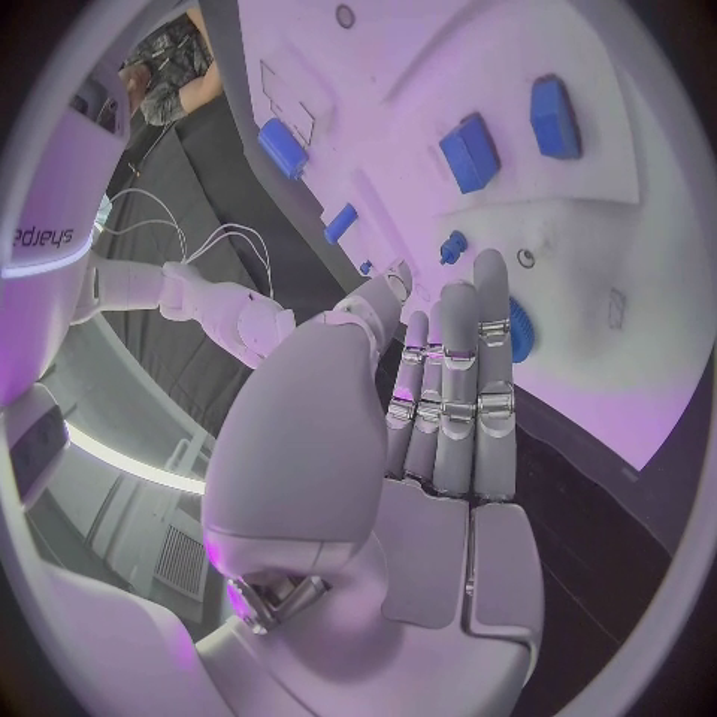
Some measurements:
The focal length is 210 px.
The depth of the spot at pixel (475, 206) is 3.6 inches.
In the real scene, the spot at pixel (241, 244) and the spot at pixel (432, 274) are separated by 47.9 inches, point to point.
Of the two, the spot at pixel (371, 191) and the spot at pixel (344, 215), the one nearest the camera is the spot at pixel (371, 191).
